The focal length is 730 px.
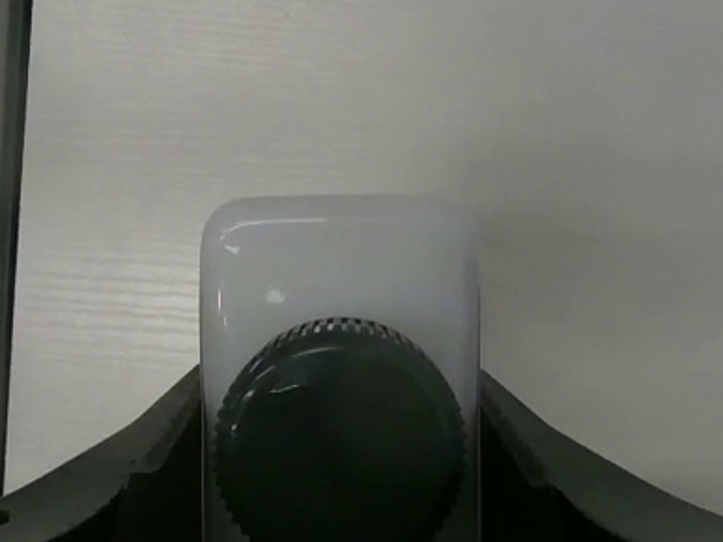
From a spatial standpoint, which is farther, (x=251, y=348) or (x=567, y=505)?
(x=251, y=348)

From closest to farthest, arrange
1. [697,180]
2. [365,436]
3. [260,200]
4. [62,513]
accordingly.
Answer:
[62,513], [365,436], [260,200], [697,180]

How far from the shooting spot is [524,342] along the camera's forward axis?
0.907 feet

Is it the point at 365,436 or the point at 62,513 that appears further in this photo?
the point at 365,436

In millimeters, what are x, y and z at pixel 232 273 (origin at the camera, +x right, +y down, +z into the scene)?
(-21, 0, 118)

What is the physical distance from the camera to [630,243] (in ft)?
0.90

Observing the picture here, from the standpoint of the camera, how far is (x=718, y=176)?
27.3 cm

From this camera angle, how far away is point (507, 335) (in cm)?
27.7

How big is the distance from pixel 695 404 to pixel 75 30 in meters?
0.28

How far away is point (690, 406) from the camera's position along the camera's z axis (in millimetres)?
274

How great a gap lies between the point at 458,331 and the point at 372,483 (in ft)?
0.09

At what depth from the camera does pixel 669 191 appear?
27.4 centimetres

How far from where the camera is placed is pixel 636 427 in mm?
275

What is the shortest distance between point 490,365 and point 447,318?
16.8cm

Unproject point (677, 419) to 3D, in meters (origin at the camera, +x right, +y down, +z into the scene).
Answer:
(0.119, 0.056, 0.274)

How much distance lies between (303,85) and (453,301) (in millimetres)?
183

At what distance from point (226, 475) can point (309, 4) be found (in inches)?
8.66

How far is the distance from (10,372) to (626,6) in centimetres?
27.5

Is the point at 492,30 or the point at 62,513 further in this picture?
the point at 492,30

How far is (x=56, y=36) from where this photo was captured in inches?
11.13

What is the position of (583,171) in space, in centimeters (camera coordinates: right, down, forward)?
(8.3, -3.7, 27.5)

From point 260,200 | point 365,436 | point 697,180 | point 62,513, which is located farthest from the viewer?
point 697,180

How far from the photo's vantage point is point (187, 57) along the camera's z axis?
0.921 feet
